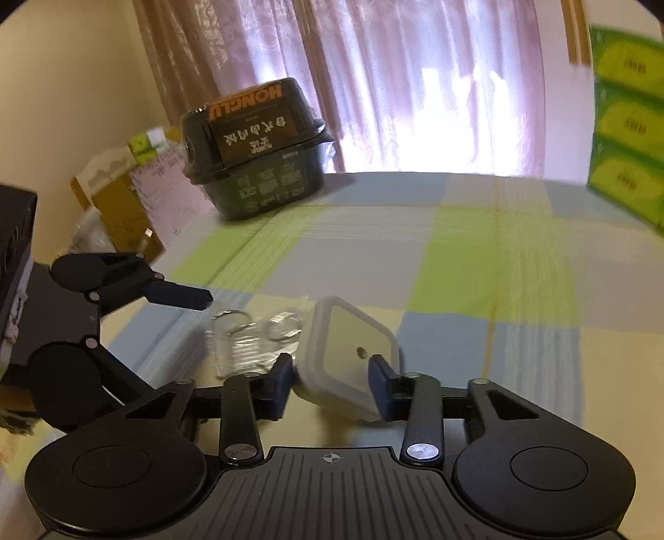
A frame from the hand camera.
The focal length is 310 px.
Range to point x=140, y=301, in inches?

13.0

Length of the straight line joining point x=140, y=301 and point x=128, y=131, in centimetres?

151.1

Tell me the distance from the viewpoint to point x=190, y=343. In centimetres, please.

26.1

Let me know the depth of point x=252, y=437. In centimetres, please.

6.3

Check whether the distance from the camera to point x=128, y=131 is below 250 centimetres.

yes

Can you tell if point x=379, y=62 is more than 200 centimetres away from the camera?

no

